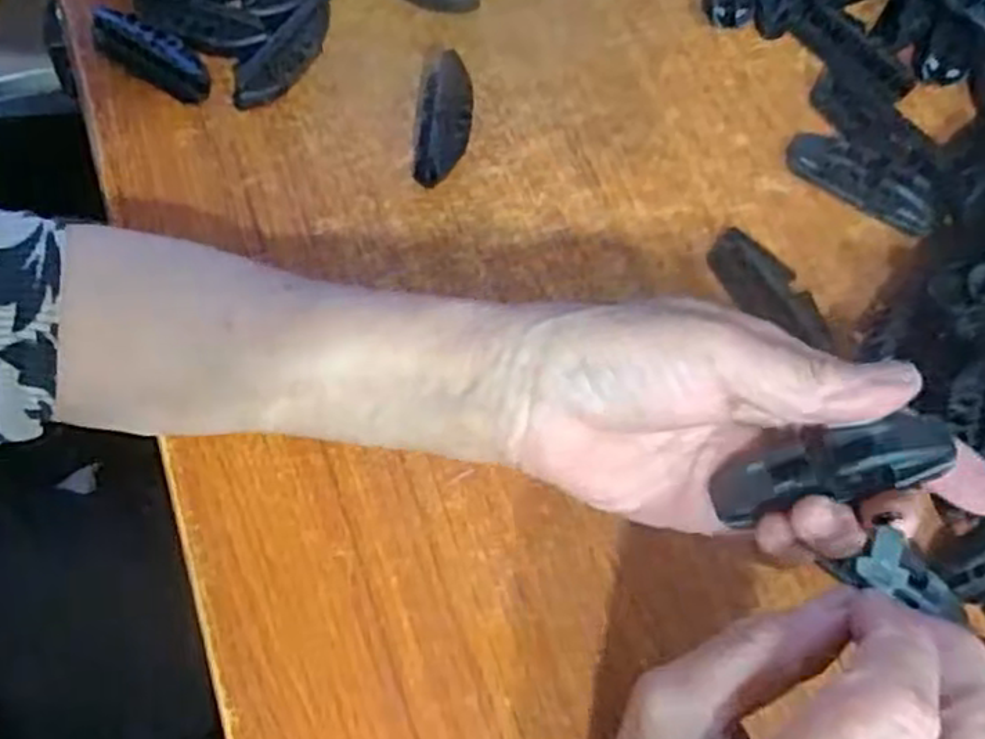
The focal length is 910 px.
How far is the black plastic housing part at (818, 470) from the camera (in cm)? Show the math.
Endpoints: (708, 494), (957, 442)
Real span ≈ 8.0 cm
Span in the image = sqrt((957 - 708)^2 + (494 - 442)^2) = 254 px
Distance = focal length * real span / span in the image = 910 * 8.0 / 254 = 28.7 cm
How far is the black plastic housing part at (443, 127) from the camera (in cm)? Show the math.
Endpoints: (450, 48), (433, 188)
Real span ≈ 6.7 cm
Span in the image = sqrt((450 - 433)^2 + (188 - 48)^2) = 141 px
Distance = focal length * real span / span in the image = 910 * 6.7 / 141 = 43.2 cm
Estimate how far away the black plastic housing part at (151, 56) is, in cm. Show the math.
Endpoints: (91, 22), (210, 89)
Real span ≈ 6.7 cm
Span in the image = sqrt((210 - 91)^2 + (89 - 22)^2) = 137 px
Distance = focal length * real span / span in the image = 910 * 6.7 / 137 = 44.5 cm
